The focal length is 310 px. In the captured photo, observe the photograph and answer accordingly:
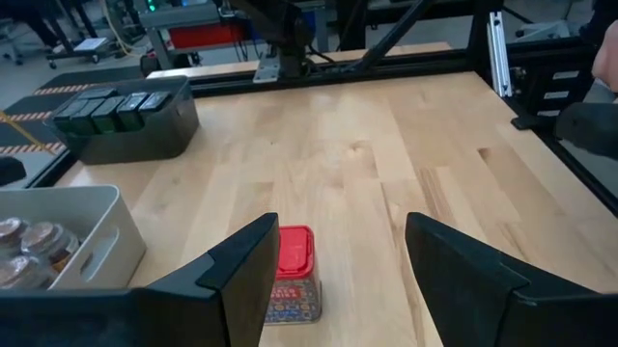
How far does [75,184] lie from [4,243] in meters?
0.18

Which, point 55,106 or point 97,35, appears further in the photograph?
point 97,35

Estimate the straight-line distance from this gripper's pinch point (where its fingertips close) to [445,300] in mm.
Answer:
40

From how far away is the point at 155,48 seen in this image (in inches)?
90.28

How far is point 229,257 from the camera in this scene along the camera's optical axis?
7.2 centimetres

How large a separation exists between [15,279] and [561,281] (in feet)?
1.27

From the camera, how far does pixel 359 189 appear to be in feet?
1.30

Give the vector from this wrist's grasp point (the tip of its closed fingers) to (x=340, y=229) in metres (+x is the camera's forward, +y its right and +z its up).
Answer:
(0.241, 0.022, -0.041)

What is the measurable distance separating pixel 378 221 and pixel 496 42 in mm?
435

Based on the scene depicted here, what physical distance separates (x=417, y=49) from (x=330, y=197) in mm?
507

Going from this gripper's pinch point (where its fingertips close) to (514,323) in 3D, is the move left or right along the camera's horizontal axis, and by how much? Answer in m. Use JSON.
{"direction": "right", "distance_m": 0.027}

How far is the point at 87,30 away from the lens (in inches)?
169.66

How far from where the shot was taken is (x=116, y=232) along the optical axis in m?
0.31

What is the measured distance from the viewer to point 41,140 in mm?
2458

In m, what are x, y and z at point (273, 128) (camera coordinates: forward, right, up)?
(0.530, -0.064, 0.081)

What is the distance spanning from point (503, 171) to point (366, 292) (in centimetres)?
24.5

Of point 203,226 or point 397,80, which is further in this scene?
point 397,80

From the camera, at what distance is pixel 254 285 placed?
0.08m

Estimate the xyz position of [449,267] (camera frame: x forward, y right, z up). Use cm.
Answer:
(7.8, 3.5, -2.3)

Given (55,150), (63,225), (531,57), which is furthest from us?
(55,150)

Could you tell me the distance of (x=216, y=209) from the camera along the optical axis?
0.40 m

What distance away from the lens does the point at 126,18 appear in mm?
4426

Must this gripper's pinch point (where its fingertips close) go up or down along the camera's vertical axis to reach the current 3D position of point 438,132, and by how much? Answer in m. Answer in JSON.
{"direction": "up", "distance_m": 0.086}

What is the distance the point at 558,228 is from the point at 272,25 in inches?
19.91

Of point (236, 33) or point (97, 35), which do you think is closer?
point (236, 33)

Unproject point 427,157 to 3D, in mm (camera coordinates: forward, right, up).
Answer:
(429, 159, 26)

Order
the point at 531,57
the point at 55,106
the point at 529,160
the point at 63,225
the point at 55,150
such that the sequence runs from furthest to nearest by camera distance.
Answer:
the point at 55,106, the point at 55,150, the point at 531,57, the point at 529,160, the point at 63,225
